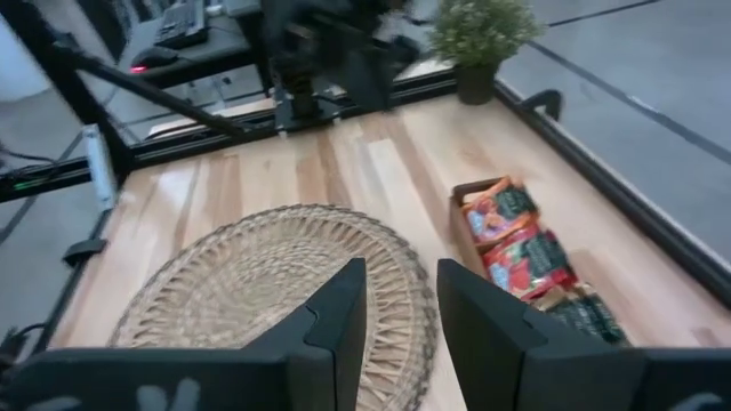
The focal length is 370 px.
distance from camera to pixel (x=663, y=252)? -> 40.9 cm
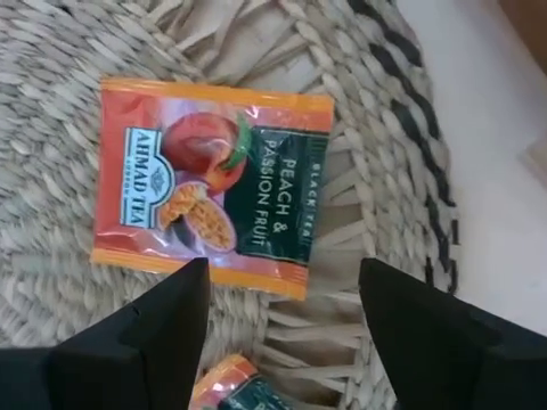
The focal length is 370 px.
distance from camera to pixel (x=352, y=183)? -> 11.9 cm
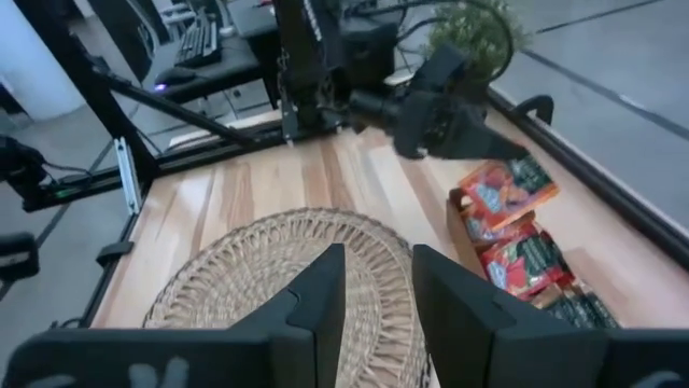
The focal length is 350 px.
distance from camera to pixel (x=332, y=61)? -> 42.0 cm
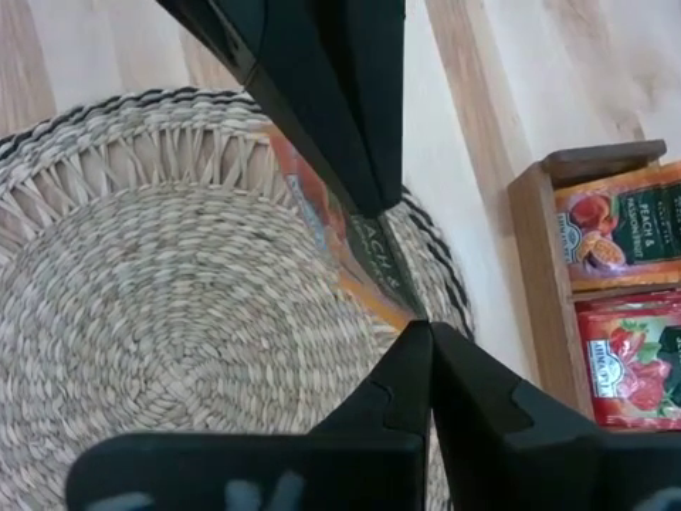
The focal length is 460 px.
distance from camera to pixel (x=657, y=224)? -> 24.2 cm
